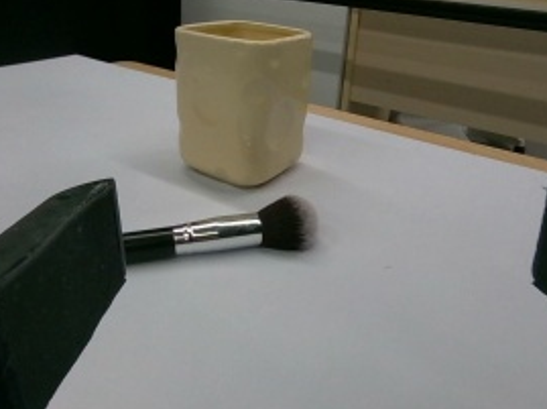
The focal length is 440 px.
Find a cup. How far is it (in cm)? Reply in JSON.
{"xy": [245, 60], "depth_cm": 28.8}
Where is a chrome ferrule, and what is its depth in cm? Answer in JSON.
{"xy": [226, 232], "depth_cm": 26.1}
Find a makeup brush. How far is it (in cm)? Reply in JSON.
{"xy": [277, 228], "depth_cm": 26.6}
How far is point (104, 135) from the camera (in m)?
0.413
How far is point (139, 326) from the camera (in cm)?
20.8
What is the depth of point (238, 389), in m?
0.181
